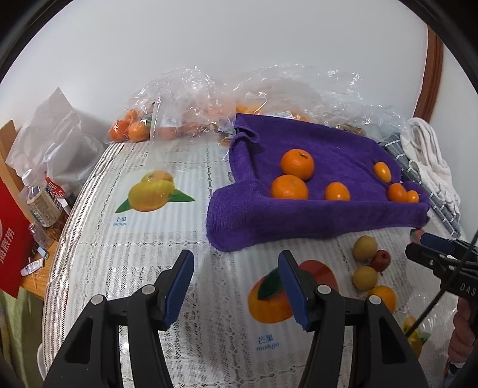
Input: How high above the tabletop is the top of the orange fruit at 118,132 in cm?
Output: 3.3 cm.
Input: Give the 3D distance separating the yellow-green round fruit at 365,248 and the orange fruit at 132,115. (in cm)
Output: 38.3 cm.
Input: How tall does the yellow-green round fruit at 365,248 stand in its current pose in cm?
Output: 2.1 cm.
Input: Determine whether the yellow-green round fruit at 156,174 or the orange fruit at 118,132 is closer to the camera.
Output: The yellow-green round fruit.
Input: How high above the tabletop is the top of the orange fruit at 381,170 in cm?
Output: 3.1 cm.
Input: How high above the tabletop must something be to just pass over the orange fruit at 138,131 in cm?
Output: 3.0 cm.
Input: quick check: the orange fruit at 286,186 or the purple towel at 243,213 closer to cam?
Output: The purple towel.
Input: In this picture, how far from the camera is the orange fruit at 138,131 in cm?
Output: 25.3 cm.
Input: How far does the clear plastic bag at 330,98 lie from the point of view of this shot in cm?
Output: 32.7 cm.
